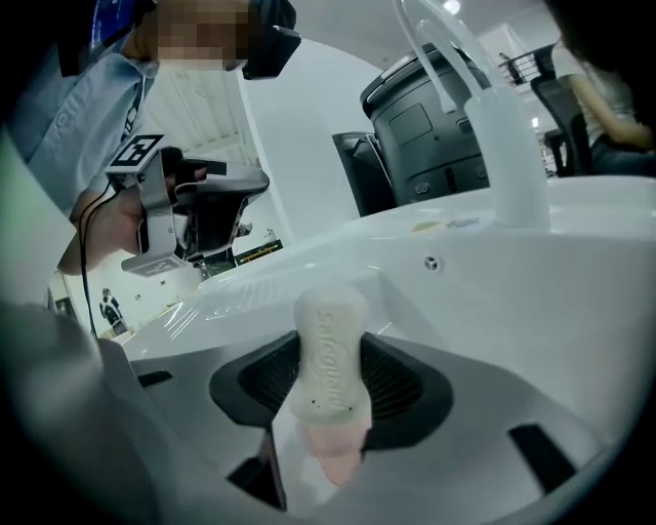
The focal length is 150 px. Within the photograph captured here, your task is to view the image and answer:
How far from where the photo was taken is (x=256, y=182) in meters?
0.16

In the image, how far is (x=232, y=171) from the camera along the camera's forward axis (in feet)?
0.47

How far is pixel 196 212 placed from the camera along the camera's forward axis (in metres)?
0.14

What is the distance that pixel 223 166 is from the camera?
0.14 metres

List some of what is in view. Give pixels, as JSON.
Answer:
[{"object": "white sink", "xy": [533, 303]}, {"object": "white tap", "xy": [503, 155]}, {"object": "dark grey machine", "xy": [432, 133]}]

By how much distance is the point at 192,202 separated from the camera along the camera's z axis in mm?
135
